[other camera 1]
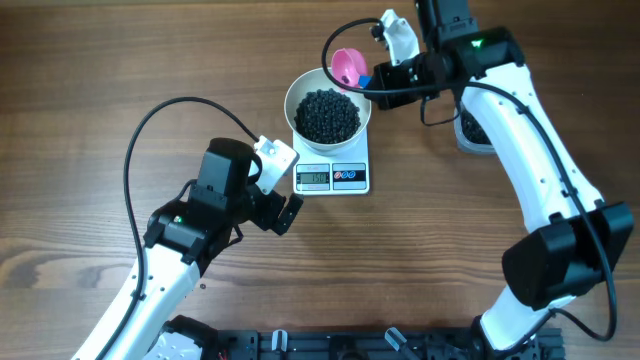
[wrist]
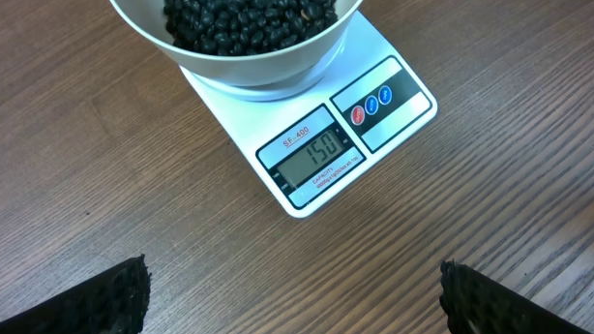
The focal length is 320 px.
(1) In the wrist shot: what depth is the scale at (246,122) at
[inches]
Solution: 9.6
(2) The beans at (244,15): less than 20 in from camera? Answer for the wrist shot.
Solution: yes
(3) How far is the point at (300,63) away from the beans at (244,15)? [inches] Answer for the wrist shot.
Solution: 2.5
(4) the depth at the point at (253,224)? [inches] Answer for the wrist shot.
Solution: 9.8
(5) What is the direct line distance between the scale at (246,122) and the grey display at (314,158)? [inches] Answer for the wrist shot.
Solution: 2.4
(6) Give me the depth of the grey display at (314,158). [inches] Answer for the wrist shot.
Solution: 9.5
